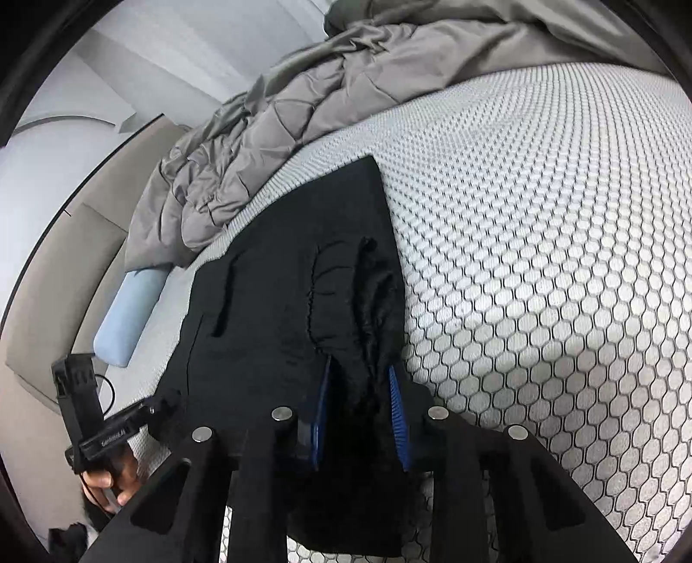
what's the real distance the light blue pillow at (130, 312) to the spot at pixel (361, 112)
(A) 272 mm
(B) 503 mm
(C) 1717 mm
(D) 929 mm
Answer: D
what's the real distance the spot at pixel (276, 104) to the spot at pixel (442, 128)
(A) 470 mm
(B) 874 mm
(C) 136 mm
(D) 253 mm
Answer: A
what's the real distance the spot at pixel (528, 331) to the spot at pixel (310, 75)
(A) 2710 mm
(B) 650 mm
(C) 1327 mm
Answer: B
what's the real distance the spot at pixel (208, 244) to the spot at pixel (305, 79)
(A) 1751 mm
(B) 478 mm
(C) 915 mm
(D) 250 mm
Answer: B
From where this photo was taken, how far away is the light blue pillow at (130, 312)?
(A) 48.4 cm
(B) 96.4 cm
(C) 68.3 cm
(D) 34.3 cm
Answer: C
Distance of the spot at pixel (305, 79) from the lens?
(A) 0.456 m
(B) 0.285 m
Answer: A
